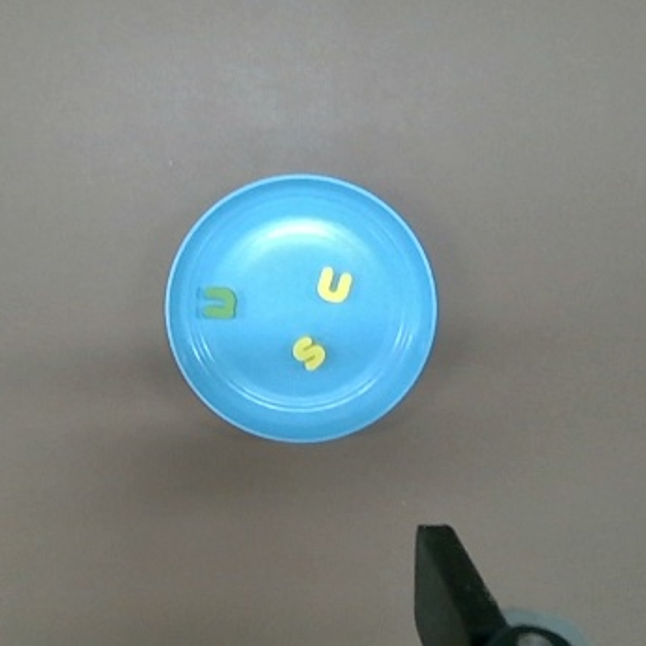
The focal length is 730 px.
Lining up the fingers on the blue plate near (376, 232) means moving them 10.3 centimetres to the right and 5.5 centimetres up.
